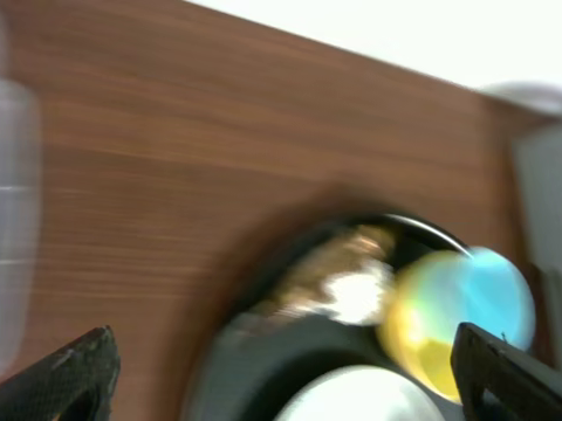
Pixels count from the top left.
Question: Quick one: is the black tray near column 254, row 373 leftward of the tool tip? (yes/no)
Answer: Yes

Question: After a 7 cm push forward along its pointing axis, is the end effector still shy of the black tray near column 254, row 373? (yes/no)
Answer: Yes

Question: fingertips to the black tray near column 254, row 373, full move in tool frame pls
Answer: Left 2.5 cm, then down 16.3 cm, then forward 13.2 cm

